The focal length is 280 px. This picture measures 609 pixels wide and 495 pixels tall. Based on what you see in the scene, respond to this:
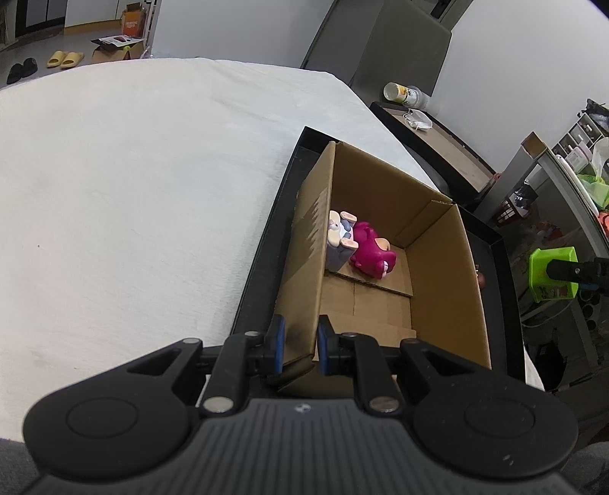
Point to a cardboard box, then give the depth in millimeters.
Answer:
(437,273), 275 millimeters

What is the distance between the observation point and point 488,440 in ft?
0.13

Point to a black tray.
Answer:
(263,243)

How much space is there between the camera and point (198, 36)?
1073mm

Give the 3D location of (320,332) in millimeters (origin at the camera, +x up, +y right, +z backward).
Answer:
(-35, 8, -124)

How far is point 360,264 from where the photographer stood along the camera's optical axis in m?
0.28

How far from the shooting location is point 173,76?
0.41m

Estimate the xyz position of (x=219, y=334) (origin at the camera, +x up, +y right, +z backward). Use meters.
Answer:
(-0.065, -0.067, -0.218)

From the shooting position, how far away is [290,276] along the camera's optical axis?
20.3cm

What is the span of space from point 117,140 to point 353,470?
1.278 feet

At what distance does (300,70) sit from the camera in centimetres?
60.5

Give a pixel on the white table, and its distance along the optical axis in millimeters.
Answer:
(133, 190), 257 millimeters

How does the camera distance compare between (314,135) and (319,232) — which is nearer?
(319,232)

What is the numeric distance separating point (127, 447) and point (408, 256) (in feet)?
1.11

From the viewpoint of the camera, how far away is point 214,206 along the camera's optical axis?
28.7 cm

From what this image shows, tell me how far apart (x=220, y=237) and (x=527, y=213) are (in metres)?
0.80

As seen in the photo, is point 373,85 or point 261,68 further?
point 373,85

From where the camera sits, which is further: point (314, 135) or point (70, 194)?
point (314, 135)

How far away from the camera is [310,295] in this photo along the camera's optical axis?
0.16 metres

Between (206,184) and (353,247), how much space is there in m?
0.17
